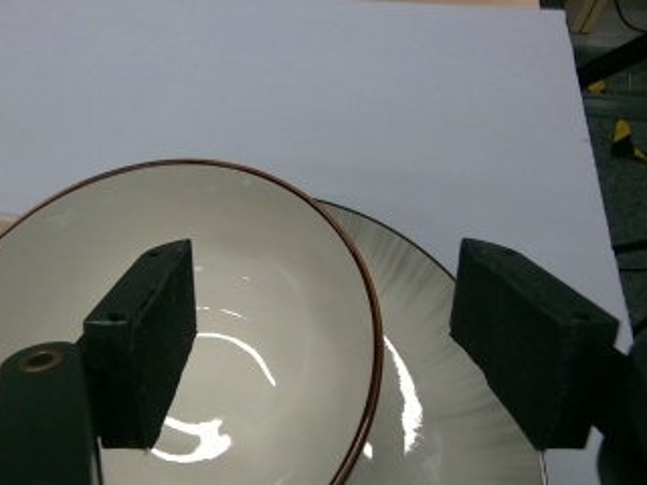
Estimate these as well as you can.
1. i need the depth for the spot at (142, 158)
232 mm.
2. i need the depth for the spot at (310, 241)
135 mm.
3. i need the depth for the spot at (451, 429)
148 mm.
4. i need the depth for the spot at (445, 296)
161 mm.
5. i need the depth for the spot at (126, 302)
71 mm.
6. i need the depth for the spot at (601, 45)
1301 mm.
